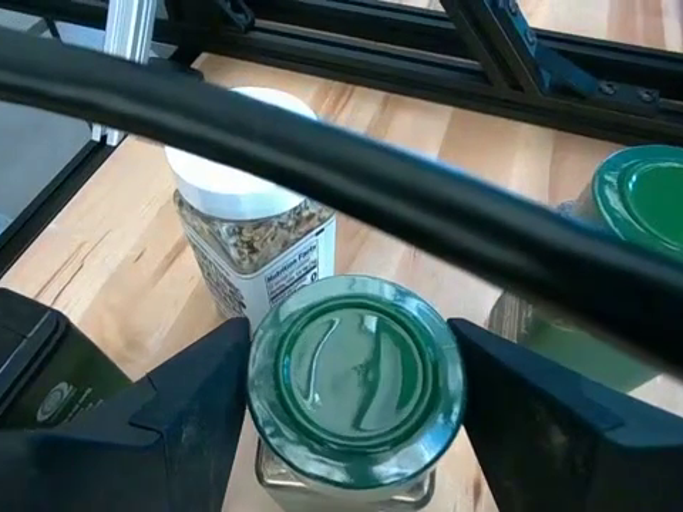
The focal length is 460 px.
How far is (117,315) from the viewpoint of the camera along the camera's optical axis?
0.717ft

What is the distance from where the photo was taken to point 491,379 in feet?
0.282

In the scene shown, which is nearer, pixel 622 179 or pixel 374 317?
pixel 374 317

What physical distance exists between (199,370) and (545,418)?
5.5cm

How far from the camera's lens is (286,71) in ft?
1.090

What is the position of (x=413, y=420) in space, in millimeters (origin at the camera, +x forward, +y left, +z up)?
(83, -13, -29)

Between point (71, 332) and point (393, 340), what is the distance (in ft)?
0.319

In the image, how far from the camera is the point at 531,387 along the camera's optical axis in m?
0.074

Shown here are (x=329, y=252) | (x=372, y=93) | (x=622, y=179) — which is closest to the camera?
(x=622, y=179)

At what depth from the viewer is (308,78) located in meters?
0.328

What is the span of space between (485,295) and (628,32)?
0.864 feet

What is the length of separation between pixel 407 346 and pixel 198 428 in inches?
1.59

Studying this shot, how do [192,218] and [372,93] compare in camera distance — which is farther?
[372,93]

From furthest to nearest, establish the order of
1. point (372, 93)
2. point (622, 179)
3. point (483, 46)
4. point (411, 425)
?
point (372, 93)
point (483, 46)
point (622, 179)
point (411, 425)

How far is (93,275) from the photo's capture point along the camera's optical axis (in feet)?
0.760

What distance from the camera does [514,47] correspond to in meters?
0.268

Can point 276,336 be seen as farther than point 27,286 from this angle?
No

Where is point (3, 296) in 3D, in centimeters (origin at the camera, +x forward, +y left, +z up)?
(12.9, 10.0, -1.2)

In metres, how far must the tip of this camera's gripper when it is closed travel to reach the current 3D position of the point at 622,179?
0.083

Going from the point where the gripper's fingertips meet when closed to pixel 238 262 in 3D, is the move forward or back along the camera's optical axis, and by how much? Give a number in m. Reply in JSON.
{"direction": "forward", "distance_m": 0.030}

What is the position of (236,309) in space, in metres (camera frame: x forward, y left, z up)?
(0.174, 0.040, -0.020)

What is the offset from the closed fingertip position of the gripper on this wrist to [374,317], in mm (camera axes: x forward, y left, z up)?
(-19, -5, 7)

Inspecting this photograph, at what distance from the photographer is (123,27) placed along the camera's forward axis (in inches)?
11.03

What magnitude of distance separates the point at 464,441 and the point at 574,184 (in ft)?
0.536

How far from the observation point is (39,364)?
0.393 feet

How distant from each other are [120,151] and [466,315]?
9.07 inches

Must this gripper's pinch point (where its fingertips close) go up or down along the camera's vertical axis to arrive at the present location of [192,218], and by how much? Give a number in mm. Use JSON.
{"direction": "up", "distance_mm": 30}
